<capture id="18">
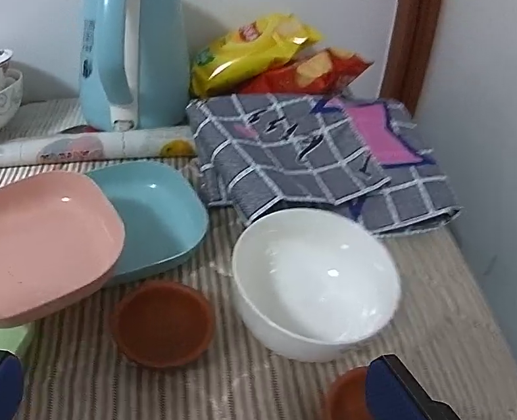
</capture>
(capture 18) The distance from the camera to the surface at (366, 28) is sixty-one centimetres.
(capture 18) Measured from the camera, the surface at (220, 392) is twenty-six centimetres away.
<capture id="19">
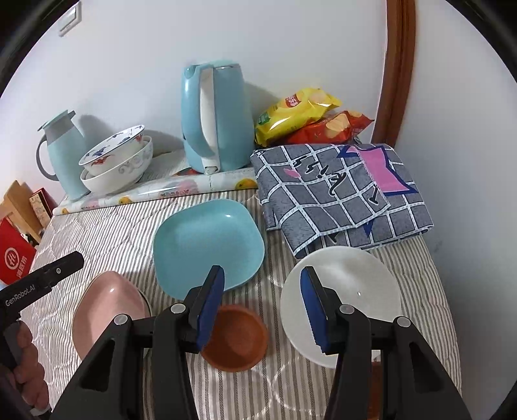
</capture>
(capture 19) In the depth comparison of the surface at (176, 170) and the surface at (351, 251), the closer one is the surface at (351, 251).
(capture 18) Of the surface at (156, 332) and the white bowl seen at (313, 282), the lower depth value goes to the surface at (156, 332).
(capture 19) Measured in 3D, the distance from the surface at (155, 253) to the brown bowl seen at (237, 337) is fifteen centimetres.
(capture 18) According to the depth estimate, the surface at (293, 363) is twenty-eight centimetres from the camera.
